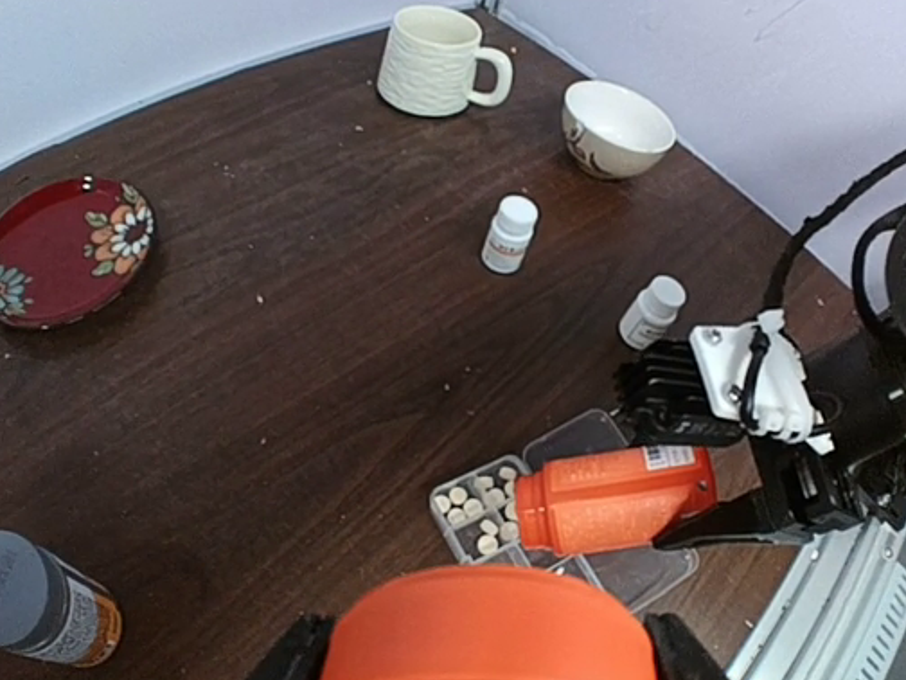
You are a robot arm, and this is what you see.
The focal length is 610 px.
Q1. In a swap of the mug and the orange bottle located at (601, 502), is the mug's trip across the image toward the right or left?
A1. right

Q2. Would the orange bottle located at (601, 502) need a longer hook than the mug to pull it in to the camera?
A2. no

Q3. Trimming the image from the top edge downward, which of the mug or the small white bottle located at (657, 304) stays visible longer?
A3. the small white bottle

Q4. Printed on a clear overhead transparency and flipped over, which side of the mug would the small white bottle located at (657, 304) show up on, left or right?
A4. left

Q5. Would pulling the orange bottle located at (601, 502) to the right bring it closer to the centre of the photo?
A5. no

